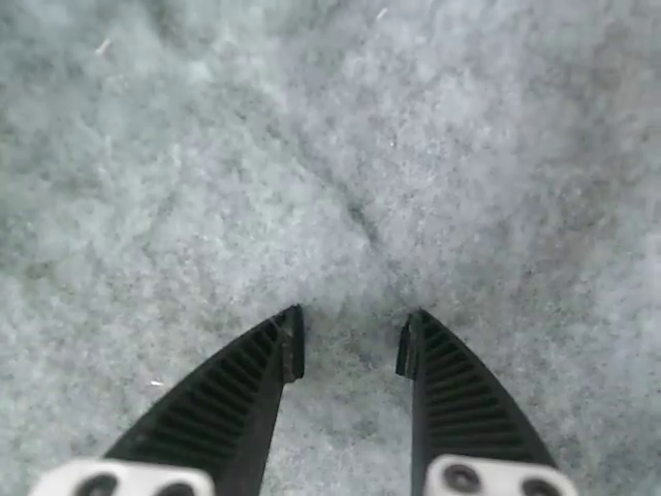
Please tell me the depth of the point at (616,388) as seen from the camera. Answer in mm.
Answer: ~135mm
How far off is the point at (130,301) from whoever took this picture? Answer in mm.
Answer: ~117mm
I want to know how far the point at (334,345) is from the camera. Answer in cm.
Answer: ~12.5cm
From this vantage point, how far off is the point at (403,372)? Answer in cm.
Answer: ~11.8cm
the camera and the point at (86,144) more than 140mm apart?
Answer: no
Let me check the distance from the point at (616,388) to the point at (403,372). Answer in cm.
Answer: ~6.7cm
